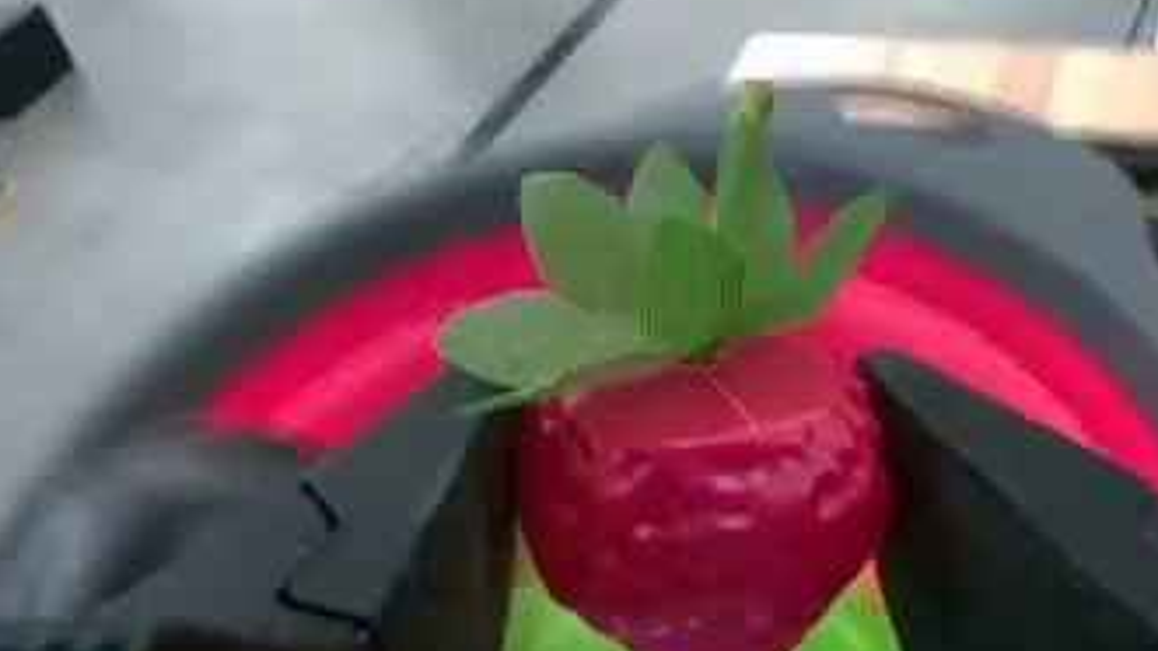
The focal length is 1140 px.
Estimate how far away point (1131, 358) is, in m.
0.17
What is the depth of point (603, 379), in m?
0.10
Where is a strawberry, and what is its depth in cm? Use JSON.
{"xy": [697, 439], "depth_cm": 8.6}
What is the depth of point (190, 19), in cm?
318.5
